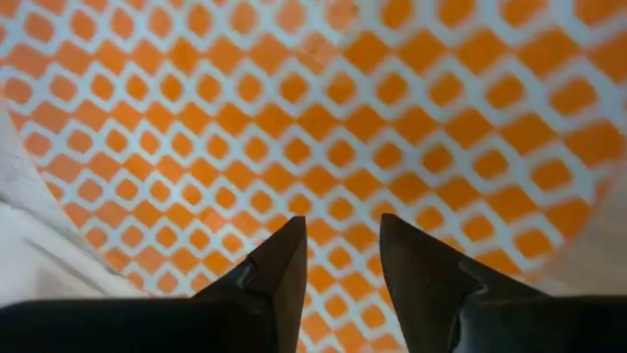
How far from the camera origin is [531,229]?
0.410ft

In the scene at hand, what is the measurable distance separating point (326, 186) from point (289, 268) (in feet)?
0.27

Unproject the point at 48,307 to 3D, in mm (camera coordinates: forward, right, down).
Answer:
(35, -29, 14)

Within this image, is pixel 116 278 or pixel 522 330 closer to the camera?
pixel 522 330

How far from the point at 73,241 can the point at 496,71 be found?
0.29m

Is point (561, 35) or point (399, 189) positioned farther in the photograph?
point (399, 189)

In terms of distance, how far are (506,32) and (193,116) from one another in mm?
133

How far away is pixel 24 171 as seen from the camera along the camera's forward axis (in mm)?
219

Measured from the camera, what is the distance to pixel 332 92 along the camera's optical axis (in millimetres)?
133

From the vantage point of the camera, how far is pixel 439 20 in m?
0.11

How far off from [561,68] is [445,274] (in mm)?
92

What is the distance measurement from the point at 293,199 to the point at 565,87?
115 millimetres

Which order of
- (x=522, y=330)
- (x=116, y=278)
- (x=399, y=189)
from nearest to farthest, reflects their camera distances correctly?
(x=522, y=330) → (x=399, y=189) → (x=116, y=278)

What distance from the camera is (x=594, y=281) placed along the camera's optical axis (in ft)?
0.44

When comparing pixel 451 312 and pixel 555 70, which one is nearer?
pixel 451 312

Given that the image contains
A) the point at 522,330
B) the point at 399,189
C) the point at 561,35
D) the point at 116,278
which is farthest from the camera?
the point at 116,278

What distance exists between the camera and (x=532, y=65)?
0.11m

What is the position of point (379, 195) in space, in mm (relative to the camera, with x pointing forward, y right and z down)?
(143, 30, 8)

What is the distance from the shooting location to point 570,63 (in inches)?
4.23

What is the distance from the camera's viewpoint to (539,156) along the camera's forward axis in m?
0.12

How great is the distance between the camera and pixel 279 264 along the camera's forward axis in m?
0.07

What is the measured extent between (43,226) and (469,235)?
0.30m

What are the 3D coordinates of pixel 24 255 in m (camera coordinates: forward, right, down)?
(0.269, -0.244, 0.066)
